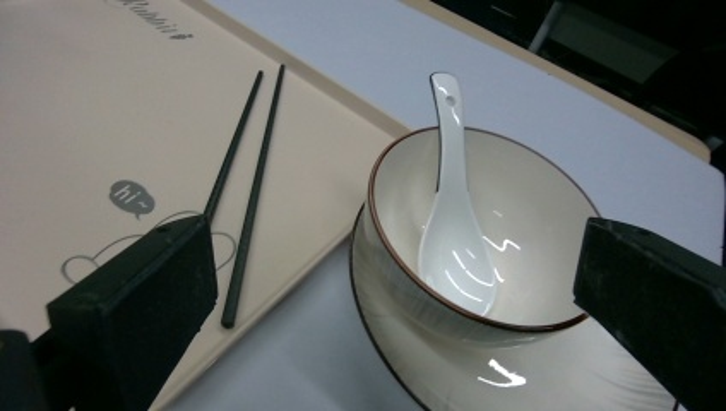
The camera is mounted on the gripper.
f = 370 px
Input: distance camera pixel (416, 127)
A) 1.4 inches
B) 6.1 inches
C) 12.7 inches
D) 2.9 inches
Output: C
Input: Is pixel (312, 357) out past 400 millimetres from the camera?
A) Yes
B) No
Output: B
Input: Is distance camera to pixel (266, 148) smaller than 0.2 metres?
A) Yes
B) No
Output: B
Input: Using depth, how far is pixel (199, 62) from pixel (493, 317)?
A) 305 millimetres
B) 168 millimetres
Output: A
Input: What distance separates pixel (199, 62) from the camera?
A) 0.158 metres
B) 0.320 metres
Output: B
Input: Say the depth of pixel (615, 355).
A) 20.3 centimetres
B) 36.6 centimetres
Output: A
